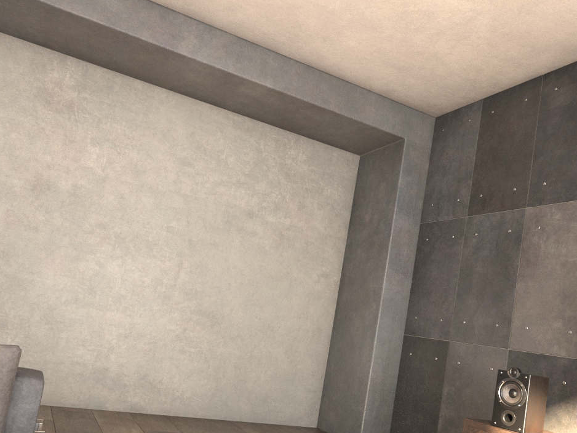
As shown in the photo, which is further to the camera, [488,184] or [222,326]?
[222,326]

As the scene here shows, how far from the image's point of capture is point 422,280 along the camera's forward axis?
472 centimetres

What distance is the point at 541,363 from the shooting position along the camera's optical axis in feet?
11.3

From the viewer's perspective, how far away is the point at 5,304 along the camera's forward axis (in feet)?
13.4

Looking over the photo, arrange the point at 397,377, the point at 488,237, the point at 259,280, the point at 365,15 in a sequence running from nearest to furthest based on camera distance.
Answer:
the point at 365,15 < the point at 488,237 < the point at 397,377 < the point at 259,280

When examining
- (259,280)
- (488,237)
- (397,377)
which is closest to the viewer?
(488,237)

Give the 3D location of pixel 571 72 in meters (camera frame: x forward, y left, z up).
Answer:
(3.88, -1.97, 1.00)

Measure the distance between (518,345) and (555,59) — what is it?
2006mm

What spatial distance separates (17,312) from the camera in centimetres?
412

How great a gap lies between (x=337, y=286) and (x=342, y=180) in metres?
1.07

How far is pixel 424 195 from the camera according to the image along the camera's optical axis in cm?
500

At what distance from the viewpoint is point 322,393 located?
16.9 ft

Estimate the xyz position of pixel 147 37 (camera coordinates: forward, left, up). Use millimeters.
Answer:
(4044, 1013, 1274)

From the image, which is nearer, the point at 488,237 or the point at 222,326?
the point at 488,237

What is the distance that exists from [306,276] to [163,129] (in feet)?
6.14

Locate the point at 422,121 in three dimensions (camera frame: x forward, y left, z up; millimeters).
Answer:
(5086, -1234, 865)

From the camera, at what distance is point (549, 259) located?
3.62 metres

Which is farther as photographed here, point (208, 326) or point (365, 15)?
point (208, 326)

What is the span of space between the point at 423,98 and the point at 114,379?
3.54 m

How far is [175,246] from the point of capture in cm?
470

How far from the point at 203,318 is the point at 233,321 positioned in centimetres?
28

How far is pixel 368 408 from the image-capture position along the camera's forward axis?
452 centimetres

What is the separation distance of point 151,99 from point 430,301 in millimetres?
2936
